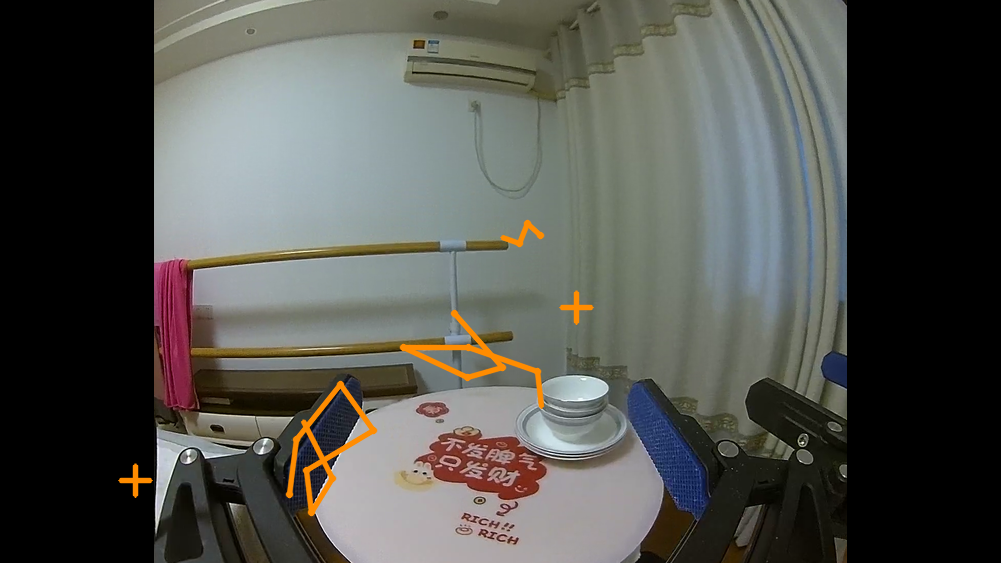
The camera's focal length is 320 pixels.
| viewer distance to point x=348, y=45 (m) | 1.64 |
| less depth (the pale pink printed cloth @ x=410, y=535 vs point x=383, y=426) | pale pink printed cloth @ x=410, y=535 |
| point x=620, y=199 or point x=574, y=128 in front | point x=620, y=199 |
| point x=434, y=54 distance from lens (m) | 1.84 |
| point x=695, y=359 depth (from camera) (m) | 1.07 |
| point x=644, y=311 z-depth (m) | 1.37 |
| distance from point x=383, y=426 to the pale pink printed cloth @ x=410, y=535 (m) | 0.32 |
